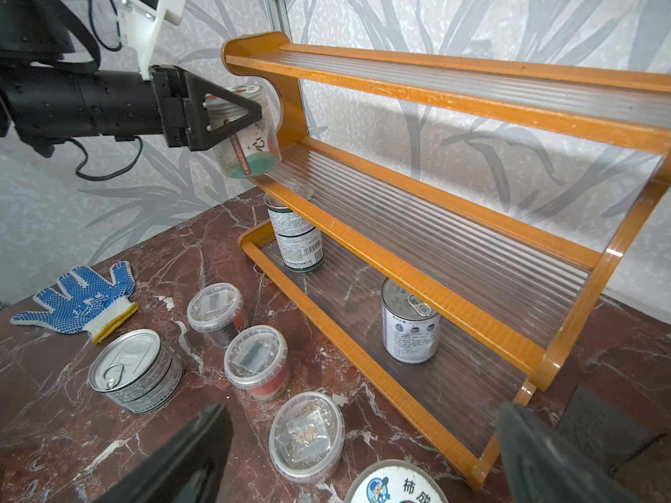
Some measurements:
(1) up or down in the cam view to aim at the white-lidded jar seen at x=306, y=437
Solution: down
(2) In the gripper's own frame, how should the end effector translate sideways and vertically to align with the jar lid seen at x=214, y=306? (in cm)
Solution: left 20.6, then down 14.6
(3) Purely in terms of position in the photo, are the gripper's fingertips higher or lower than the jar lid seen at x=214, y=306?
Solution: lower
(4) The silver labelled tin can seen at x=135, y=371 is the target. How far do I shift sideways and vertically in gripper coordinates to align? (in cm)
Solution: left 26.8, then down 17.5
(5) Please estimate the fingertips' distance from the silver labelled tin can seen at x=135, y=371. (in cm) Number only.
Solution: 36.4
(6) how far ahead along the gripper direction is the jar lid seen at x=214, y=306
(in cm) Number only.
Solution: 25.2
